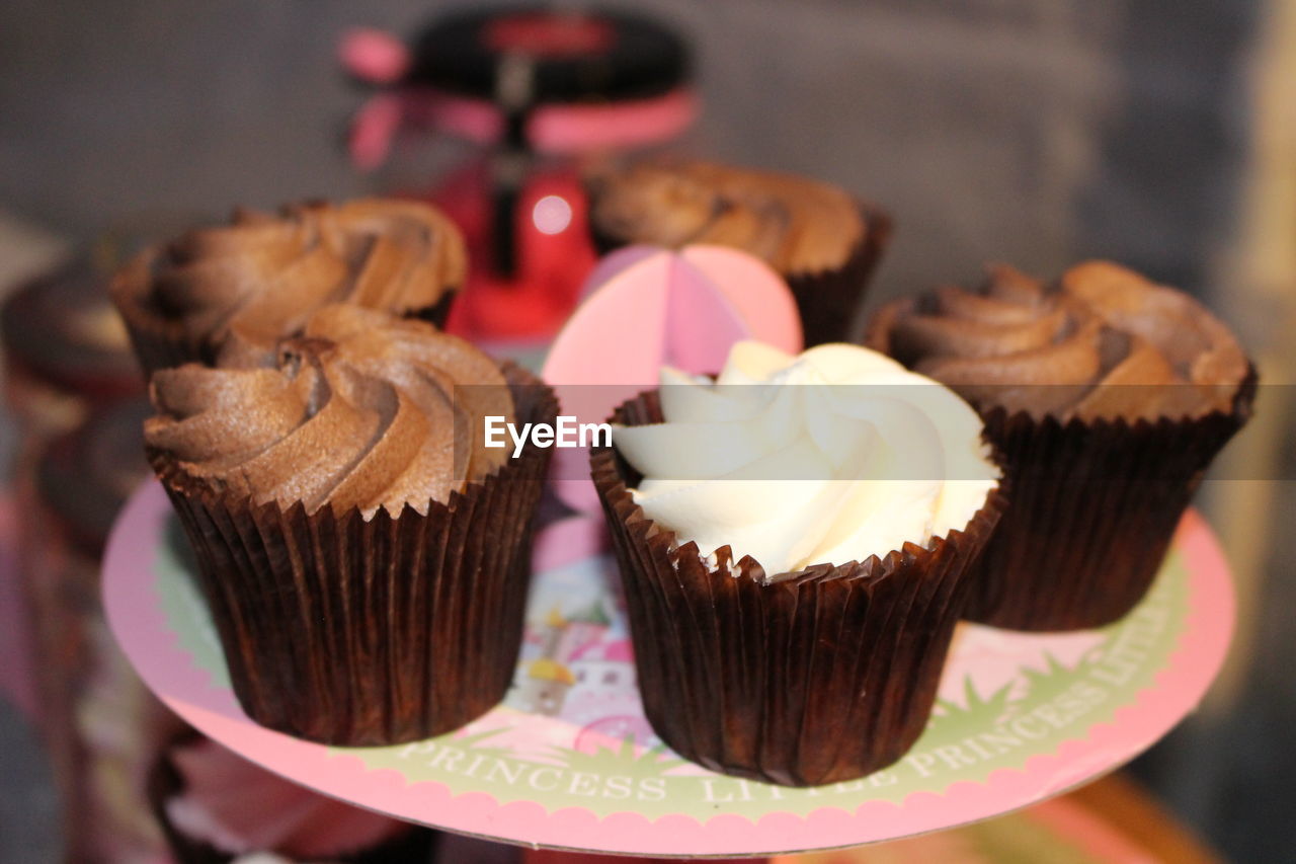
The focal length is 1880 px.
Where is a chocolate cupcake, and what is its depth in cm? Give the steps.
Location: (357, 525)
Opposite edges: (311, 318), (408, 738)
Span in the image = sqrt((408 - 311)^2 + (738 - 318)^2) = 431 px
Real span ≈ 7.9 cm
Distance from the camera = focal length * real span / span in the image = 1880 * 7.9 / 431 = 34.5 cm
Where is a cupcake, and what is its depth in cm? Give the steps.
Location: (794, 557)
Opposite edges: (774, 779), (820, 346)
Span in the image = sqrt((820 - 774)^2 + (779 - 346)^2) = 435 px
Real span ≈ 7.7 cm
Distance from the camera = focal length * real span / span in the image = 1880 * 7.7 / 435 = 33.3 cm
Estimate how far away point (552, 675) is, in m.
0.361
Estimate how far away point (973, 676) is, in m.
0.363
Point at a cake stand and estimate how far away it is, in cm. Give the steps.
Location: (656, 794)
Opposite edges: (143, 678), (1193, 708)
Span in the image = sqrt((1193 - 143)^2 + (708 - 678)^2) = 1050 px
Real span ≈ 19.2 cm
Distance from the camera = focal length * real span / span in the image = 1880 * 19.2 / 1050 = 34.4 cm
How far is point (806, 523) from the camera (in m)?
0.322
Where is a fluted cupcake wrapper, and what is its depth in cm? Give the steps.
Location: (786, 641)
Opposite edges: (626, 599), (934, 684)
Span in the image = sqrt((934 - 626)^2 + (684 - 599)^2) = 320 px
Real span ≈ 5.6 cm
Distance from the camera = focal length * real span / span in the image = 1880 * 5.6 / 320 = 32.9 cm
